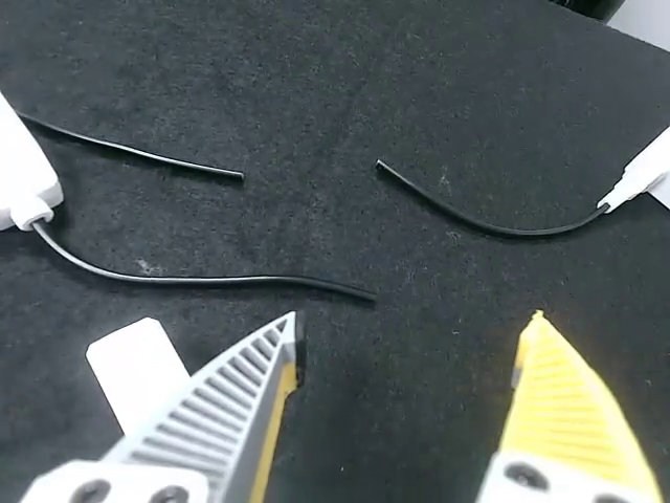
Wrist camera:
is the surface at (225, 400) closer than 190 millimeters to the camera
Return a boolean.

true

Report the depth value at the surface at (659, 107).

306 millimeters, roughly.

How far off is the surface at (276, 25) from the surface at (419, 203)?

Best guess: 134 millimeters.

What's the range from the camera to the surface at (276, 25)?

That's 269 millimeters.

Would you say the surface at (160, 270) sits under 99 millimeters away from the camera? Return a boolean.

false

